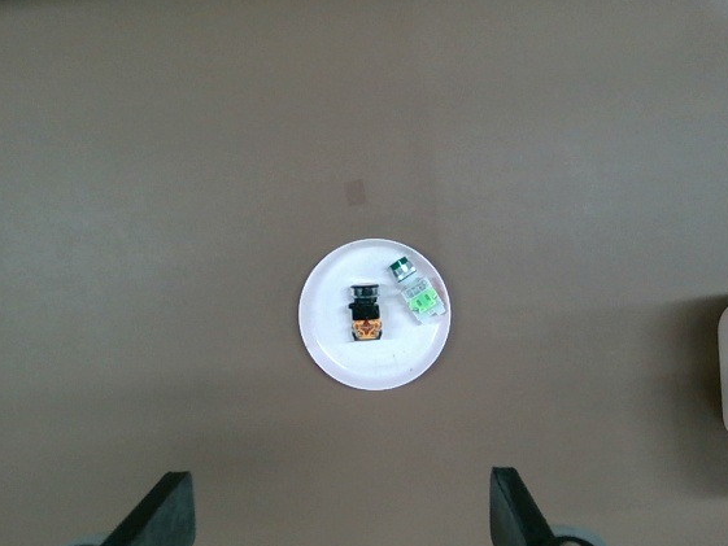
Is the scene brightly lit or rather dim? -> Rather dim
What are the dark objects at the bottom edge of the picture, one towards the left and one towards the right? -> Gripper fingers
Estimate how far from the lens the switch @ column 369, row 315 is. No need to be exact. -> It's roughly 602 millimeters from the lens.
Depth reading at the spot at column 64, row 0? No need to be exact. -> It's 632 millimeters away.
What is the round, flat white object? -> A plate
